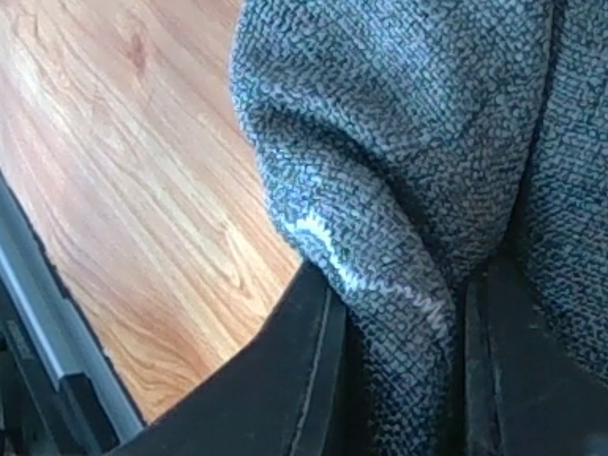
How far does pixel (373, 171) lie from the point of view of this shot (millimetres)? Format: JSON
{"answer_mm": 128}
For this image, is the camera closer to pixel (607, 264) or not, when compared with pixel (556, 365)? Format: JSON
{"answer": false}
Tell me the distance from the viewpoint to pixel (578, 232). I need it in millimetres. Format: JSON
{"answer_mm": 136}
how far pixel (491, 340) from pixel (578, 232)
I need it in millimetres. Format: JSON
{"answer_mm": 35}
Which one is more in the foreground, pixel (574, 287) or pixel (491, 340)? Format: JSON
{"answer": "pixel (491, 340)"}
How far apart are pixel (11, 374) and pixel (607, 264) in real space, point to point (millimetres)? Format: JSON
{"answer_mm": 380}
